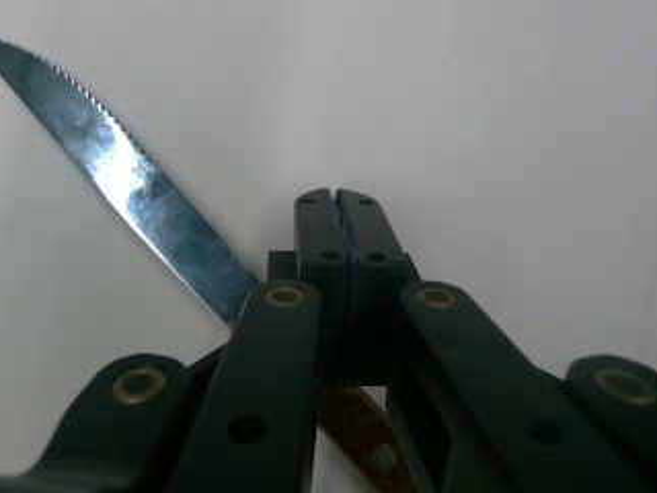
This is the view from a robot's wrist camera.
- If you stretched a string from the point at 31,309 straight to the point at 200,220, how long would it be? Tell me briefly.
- The distance from the point at 31,309 to the point at 200,220 is 4.7 cm.
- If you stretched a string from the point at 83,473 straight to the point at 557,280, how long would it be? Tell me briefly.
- The distance from the point at 83,473 to the point at 557,280 is 11.6 cm.
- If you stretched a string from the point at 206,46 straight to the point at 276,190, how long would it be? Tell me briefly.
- The distance from the point at 206,46 to the point at 276,190 is 4.2 cm.
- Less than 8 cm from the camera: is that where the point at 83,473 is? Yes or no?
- Yes.
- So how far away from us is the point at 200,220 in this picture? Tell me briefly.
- The depth of the point at 200,220 is 11.2 cm.
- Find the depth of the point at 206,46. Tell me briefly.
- Looking through the camera, the point at 206,46 is about 11.5 cm away.
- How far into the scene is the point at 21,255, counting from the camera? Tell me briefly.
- Measured from the camera, the point at 21,255 is 10.6 cm away.
